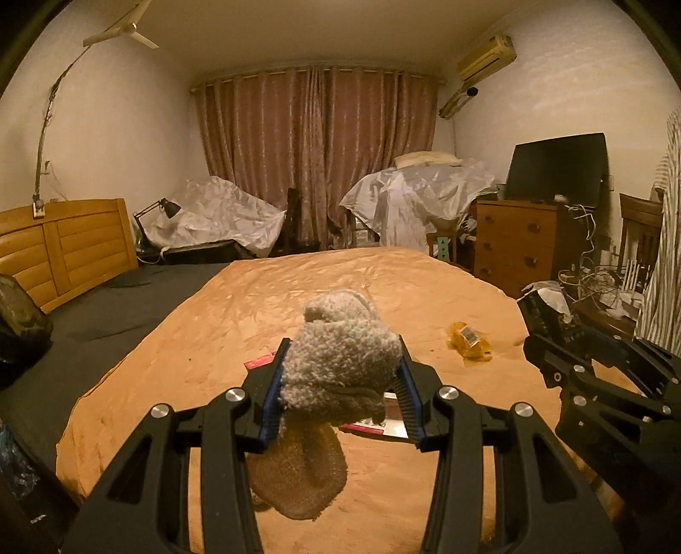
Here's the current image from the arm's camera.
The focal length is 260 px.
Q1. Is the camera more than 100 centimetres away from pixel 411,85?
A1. Yes.

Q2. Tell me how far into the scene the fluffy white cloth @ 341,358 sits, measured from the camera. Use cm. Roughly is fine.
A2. 9

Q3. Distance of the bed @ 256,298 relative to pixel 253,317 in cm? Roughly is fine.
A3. 16

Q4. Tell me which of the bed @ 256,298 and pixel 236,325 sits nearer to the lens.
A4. pixel 236,325

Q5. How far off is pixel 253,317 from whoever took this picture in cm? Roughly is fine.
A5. 70

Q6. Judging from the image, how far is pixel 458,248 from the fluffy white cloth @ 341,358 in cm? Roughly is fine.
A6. 218

